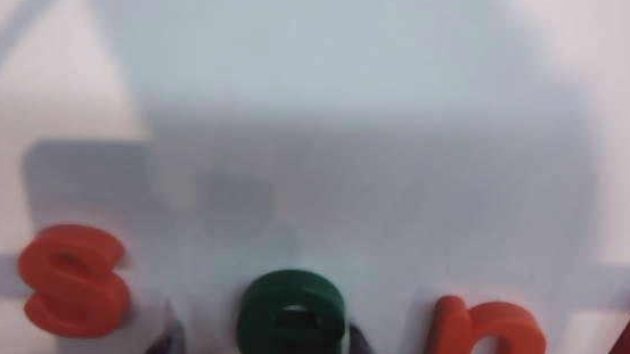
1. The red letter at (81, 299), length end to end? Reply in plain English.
Roughly 0.9 in.
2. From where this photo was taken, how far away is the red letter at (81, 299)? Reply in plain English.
It's about 4.1 in away.
